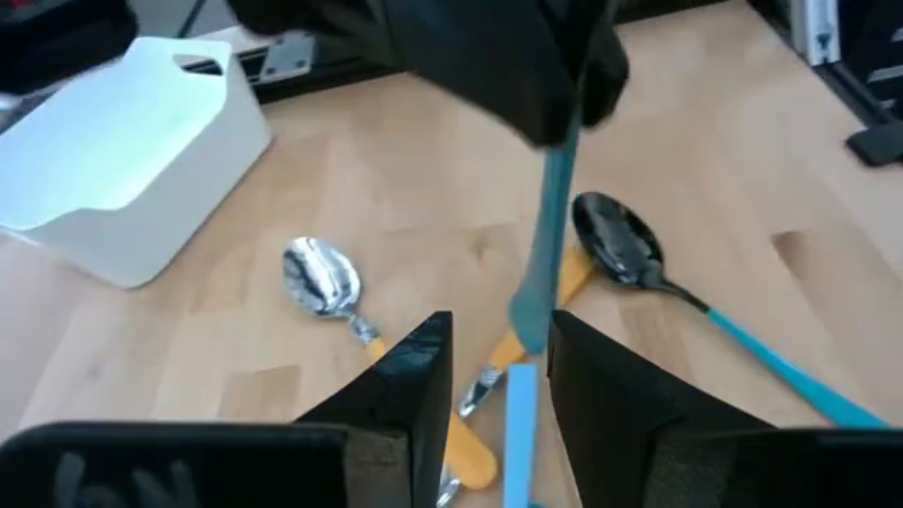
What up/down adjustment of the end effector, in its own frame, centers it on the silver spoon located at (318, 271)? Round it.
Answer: down 2 inches
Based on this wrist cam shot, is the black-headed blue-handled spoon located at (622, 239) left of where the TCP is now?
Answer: no
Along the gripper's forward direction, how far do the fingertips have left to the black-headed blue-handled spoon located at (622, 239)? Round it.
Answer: 6 inches
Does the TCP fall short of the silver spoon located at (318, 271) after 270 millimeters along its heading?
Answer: no
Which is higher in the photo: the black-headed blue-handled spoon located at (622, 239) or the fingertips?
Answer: the black-headed blue-handled spoon located at (622, 239)
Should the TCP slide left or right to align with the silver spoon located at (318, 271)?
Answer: left
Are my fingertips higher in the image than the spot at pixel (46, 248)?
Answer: no
